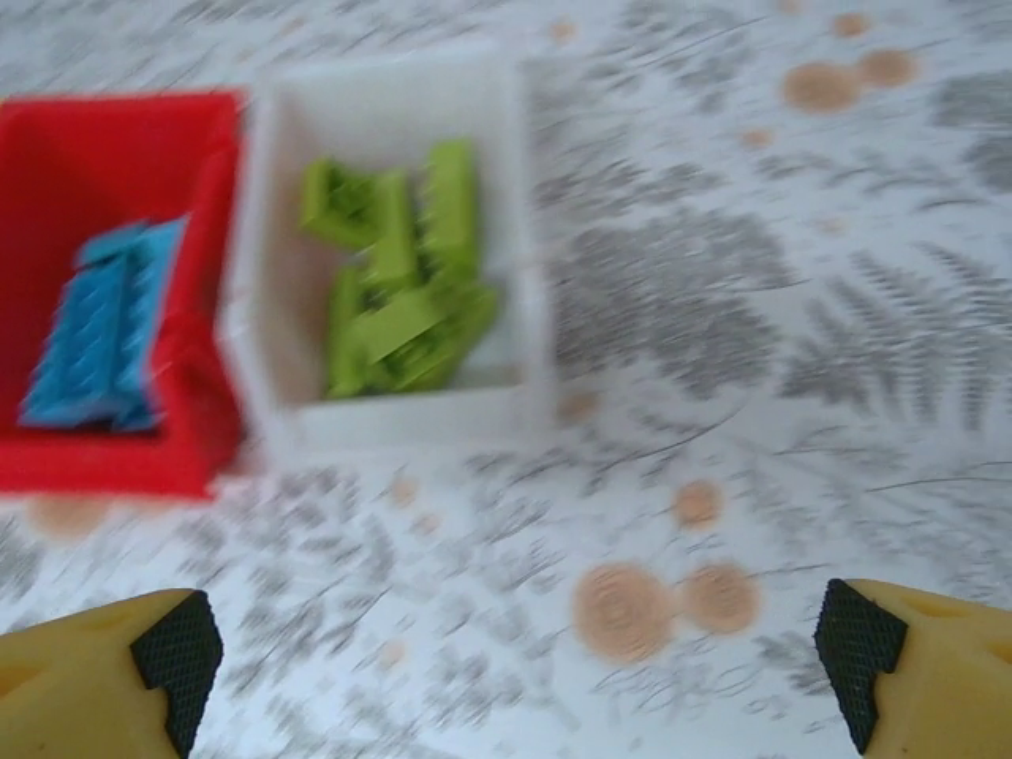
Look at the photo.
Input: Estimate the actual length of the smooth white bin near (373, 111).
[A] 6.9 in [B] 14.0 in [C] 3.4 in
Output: A
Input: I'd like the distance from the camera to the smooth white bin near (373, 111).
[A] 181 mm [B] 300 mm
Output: B
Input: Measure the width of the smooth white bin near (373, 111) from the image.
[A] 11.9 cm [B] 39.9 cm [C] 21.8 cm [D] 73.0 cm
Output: A
